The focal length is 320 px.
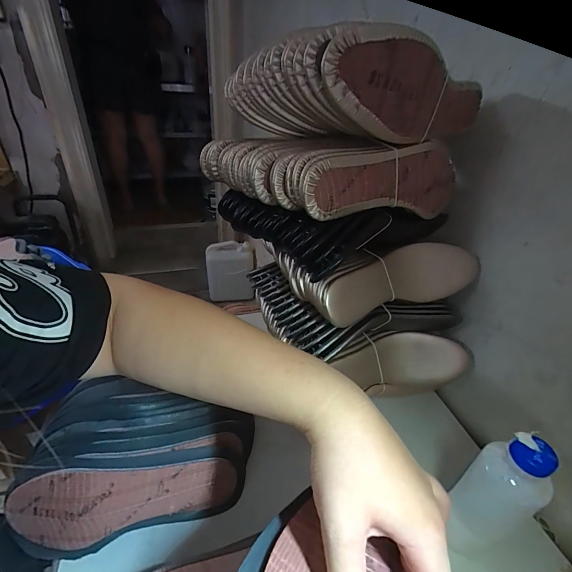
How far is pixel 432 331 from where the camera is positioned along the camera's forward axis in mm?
458

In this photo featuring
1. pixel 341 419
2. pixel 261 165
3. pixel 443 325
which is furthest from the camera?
pixel 443 325

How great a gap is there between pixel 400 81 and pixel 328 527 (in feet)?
1.03

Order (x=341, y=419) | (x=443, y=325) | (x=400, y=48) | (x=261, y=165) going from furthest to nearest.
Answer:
1. (x=443, y=325)
2. (x=261, y=165)
3. (x=400, y=48)
4. (x=341, y=419)

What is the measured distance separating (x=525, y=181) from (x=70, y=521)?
1.984 feet

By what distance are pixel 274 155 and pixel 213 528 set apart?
1.341 ft

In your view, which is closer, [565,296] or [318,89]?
[318,89]

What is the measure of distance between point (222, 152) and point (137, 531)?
431 millimetres

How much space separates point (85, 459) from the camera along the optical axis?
1.115ft

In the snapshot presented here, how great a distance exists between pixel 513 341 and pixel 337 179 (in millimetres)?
300

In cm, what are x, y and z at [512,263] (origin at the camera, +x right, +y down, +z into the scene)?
(26.3, -2.6, 37.5)

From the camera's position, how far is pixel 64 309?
24.7 cm

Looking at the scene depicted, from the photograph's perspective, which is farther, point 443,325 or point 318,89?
point 443,325

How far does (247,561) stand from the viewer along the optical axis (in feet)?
0.64

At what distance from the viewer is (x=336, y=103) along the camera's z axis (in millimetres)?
257

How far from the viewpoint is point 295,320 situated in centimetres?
39.6

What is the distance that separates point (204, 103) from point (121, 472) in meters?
2.40

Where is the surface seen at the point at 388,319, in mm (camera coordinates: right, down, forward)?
(128, 41, 403)

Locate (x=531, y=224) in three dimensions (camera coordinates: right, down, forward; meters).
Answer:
(0.271, -0.068, 0.357)

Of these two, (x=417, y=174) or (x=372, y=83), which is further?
(x=417, y=174)

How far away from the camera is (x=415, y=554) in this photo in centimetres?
17.3

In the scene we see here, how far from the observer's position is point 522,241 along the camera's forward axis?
14.25 inches

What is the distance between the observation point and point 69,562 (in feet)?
1.09
